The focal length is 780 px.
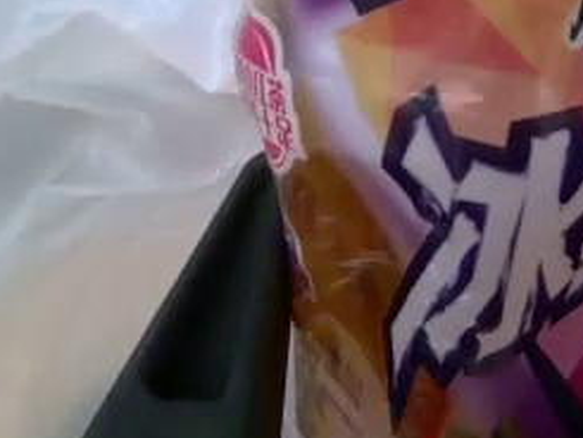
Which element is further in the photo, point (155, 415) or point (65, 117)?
point (65, 117)

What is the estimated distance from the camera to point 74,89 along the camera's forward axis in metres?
0.141

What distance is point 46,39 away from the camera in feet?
0.439

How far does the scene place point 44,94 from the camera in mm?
140

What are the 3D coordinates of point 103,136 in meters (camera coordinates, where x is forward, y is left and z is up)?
(0.150, 0.034, 0.015)

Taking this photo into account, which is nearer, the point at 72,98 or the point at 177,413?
the point at 177,413

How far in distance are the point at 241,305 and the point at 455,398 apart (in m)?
0.028

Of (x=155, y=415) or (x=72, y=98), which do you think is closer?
(x=155, y=415)

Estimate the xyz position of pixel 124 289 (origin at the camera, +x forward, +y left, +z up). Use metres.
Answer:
(0.169, 0.034, -0.015)

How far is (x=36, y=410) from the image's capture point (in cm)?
16.6

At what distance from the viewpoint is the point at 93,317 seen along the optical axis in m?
0.166

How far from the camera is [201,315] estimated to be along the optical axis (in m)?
0.094

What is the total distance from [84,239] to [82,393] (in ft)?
0.113

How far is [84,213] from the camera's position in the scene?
0.156 meters

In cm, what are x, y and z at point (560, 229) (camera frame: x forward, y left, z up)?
(7.5, -2.7, -0.1)

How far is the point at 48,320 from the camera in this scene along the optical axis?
16.2cm

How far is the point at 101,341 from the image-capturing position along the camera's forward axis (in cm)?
16.9
